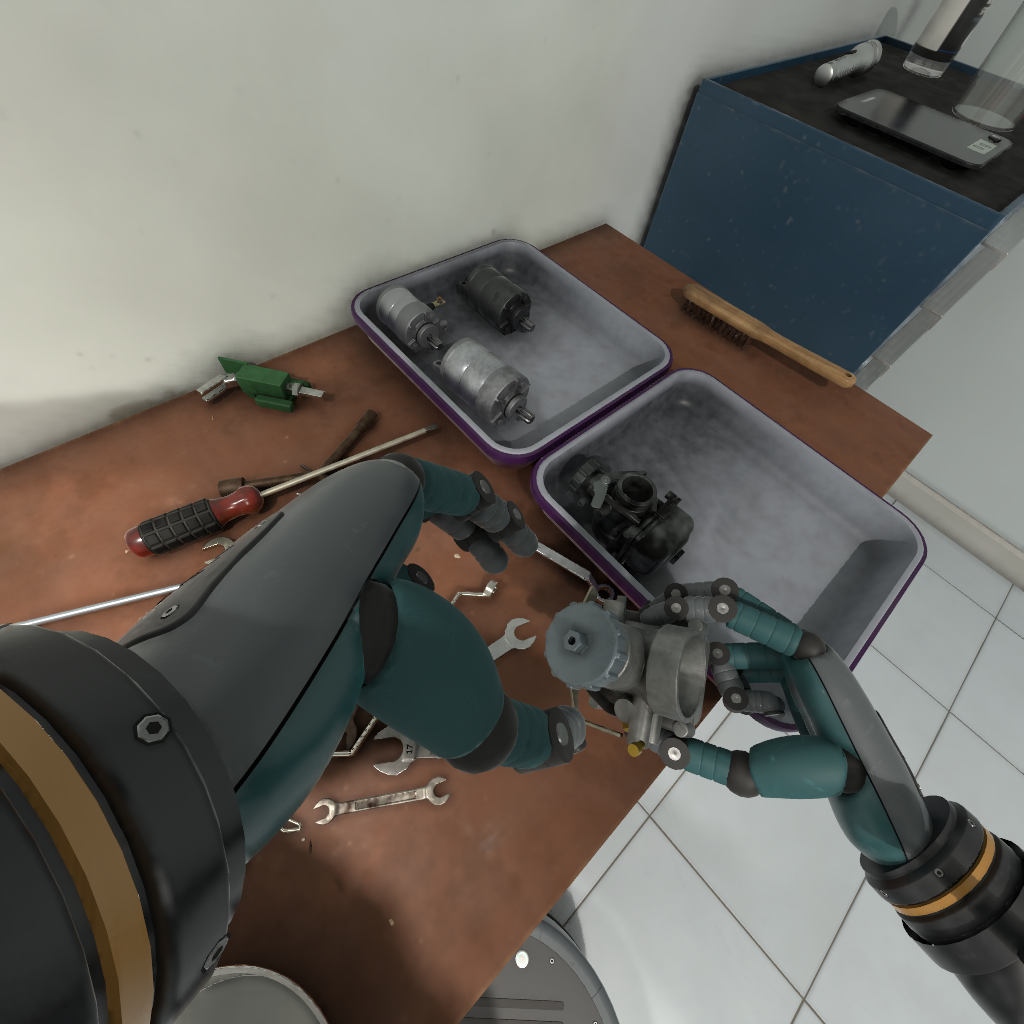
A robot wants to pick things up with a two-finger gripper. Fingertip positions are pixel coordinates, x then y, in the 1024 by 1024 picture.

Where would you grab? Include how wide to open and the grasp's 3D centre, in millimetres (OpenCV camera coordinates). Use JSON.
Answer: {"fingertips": [[483, 319], [537, 310]], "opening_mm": 78, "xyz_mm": [-1, -264, 605]}

